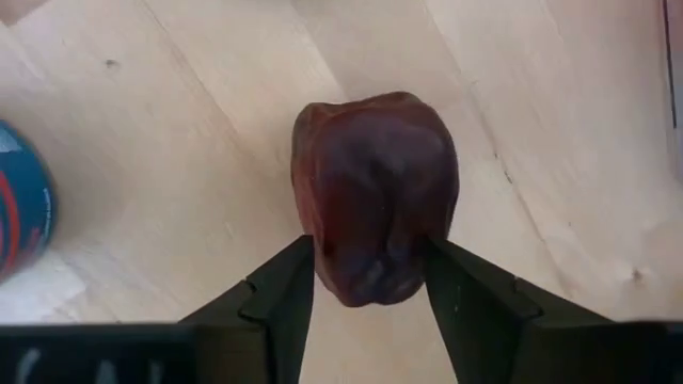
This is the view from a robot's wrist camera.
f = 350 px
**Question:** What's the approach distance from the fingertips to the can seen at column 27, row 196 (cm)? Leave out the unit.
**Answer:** 2.1

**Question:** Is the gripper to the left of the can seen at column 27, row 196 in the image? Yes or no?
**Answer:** no

